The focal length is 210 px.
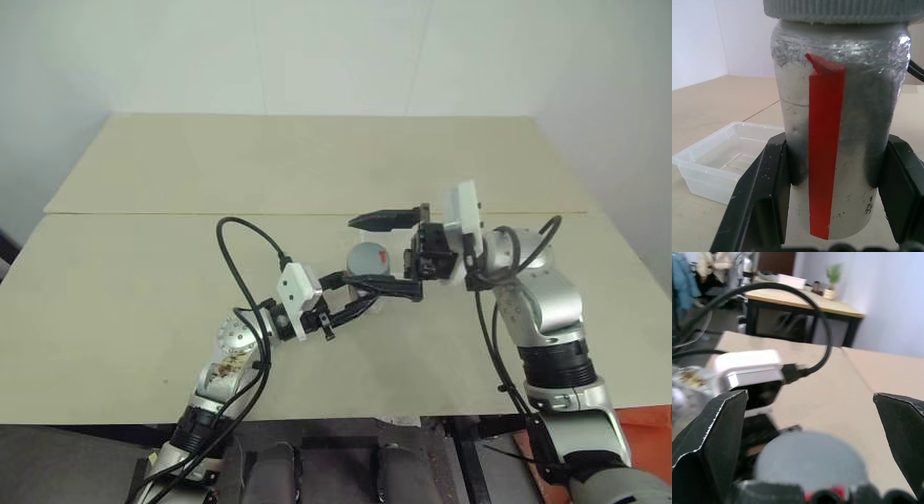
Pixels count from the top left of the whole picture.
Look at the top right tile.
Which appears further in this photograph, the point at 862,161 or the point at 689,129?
the point at 689,129

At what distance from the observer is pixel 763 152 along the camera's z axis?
0.256 feet

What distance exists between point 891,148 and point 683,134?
0.387m

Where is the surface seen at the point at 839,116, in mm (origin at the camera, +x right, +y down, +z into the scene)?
(12, -3, 61)

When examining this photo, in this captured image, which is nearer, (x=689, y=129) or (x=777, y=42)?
(x=777, y=42)

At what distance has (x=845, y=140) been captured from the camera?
6.5 centimetres

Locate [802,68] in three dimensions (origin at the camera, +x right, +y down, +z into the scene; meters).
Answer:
(0.001, -0.017, 0.061)

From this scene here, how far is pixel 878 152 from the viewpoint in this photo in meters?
0.072

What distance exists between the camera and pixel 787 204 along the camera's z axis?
8.0cm

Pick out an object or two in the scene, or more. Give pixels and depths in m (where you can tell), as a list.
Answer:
- jar (840,132): 0.063 m
- clear plastic box (726,162)

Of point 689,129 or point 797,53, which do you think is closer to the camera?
point 797,53

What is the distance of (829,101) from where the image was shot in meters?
0.060

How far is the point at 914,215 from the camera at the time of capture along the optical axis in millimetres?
61

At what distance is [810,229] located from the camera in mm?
93

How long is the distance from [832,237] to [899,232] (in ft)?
0.108

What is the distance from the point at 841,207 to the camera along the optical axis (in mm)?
81

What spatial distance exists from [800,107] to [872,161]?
33 mm
